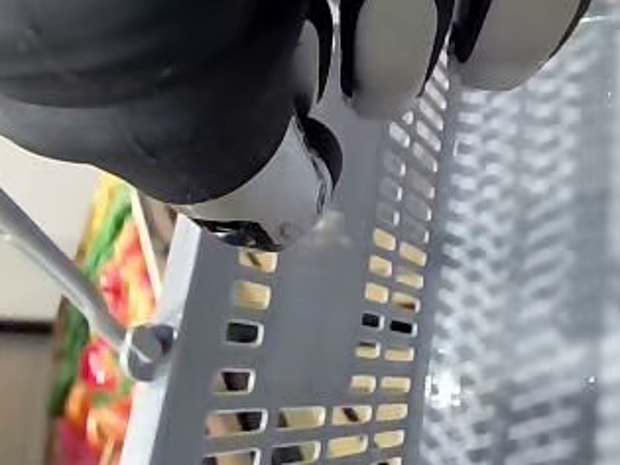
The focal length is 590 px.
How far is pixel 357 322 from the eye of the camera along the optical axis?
262 millimetres

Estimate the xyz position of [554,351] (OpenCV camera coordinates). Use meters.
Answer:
(0.115, 0.055, 0.296)

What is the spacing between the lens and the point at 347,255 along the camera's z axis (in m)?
0.253

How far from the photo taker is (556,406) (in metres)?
0.292

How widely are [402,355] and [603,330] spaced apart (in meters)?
0.092

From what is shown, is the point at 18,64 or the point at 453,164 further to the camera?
the point at 453,164

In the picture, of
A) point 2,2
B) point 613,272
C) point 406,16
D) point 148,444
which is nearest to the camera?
point 2,2

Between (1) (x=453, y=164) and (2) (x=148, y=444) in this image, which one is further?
(1) (x=453, y=164)

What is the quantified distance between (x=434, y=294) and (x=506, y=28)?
0.755ft

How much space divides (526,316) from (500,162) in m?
0.077

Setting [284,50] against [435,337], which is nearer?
[284,50]

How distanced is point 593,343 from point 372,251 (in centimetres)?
11.6

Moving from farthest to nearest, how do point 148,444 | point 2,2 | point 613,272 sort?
1. point 613,272
2. point 148,444
3. point 2,2

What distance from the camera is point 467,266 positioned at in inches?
12.36

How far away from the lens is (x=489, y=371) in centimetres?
30.6

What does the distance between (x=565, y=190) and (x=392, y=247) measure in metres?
0.093

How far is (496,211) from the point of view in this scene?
30.9cm

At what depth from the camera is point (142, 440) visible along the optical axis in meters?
0.181

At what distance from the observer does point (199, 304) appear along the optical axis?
18.3cm

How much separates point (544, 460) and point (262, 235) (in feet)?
0.749

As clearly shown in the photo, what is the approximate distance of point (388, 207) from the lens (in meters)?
0.275

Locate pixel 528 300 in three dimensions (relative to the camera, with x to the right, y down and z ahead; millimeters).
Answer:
(107, 32, 303)

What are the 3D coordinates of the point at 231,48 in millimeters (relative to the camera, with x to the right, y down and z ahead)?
(-8, -20, 61)
